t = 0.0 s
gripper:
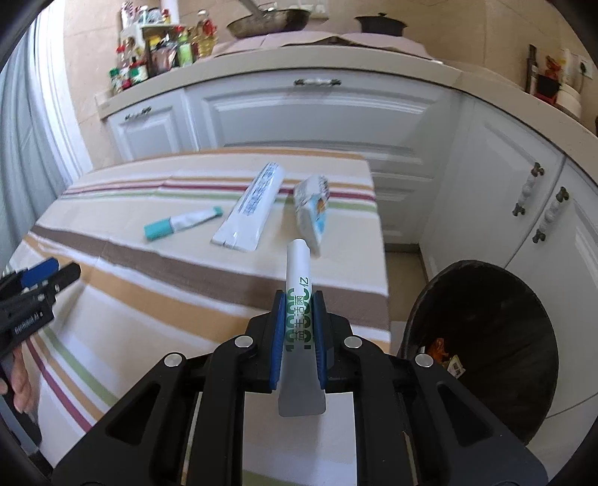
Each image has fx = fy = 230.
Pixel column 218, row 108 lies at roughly 57.2 cm from the camera.
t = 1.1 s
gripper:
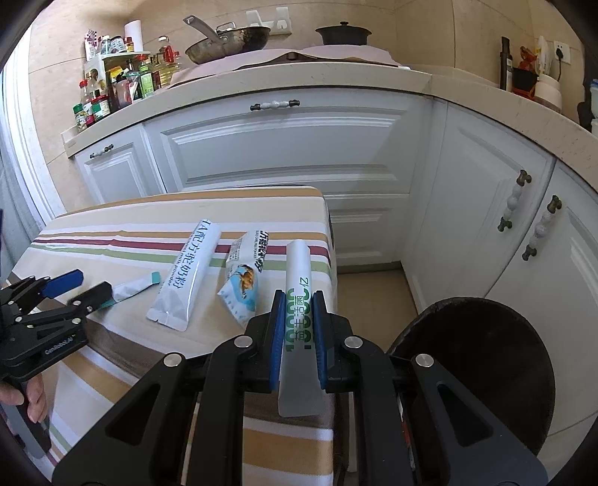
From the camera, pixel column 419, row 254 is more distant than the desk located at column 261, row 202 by 39.4 cm.
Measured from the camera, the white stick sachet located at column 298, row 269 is 12.4 cm away.
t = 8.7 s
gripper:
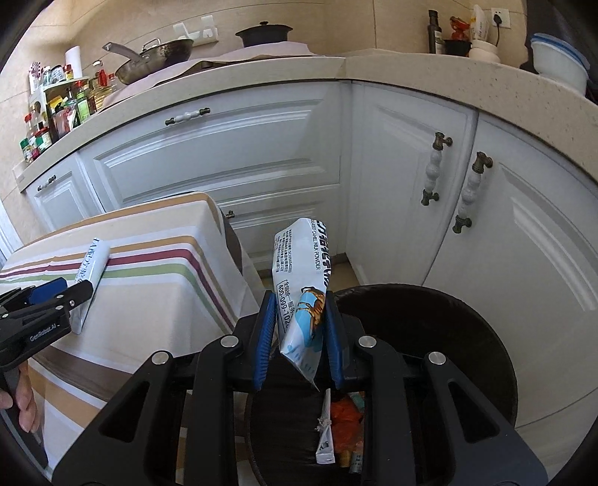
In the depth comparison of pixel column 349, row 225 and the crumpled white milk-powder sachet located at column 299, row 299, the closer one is the crumpled white milk-powder sachet located at column 299, row 299.
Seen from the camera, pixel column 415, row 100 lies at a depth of 29.7 cm.
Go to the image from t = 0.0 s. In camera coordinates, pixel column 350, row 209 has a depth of 23.0 cm.
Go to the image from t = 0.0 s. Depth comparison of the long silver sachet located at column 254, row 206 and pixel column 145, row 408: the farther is the long silver sachet located at column 254, row 206.
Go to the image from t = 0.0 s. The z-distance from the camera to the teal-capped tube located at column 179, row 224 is 21.6 cm.
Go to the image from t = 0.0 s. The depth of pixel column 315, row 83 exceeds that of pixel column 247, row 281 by 31.3 cm.
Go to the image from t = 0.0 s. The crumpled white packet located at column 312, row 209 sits 17.7 cm from the camera.
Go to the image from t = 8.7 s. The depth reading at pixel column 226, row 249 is 31.5 cm.
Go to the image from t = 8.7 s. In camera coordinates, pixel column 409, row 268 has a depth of 45.0 cm.
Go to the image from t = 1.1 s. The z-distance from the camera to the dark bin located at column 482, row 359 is 23.1 cm.
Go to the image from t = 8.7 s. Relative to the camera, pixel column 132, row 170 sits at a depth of 51.0 cm.
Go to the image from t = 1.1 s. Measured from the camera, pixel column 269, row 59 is 44.5 cm away.
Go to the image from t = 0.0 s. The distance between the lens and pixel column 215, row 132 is 63.3 cm.
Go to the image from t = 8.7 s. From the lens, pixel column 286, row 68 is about 43.0 cm away.
